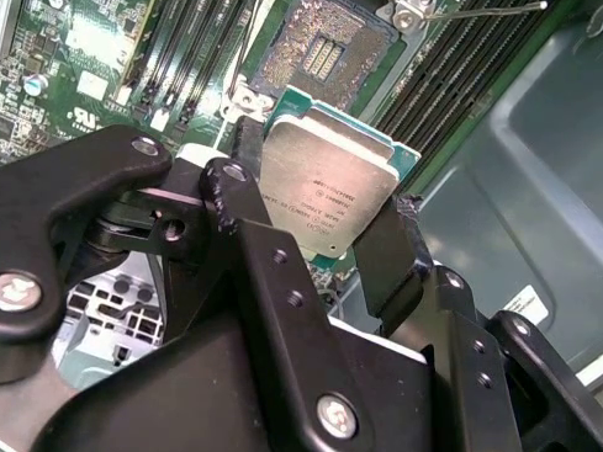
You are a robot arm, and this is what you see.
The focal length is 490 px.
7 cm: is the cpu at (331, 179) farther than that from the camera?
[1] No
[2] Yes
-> 2
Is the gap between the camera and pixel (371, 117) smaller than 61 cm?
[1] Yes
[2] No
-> 1
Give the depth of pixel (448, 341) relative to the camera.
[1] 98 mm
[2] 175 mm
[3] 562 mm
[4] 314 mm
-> 1
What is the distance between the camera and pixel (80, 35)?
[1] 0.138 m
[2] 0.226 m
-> 2
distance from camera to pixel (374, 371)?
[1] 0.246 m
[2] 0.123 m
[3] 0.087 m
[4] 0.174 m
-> 3
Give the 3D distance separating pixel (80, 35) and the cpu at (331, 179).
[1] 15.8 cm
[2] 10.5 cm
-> 1
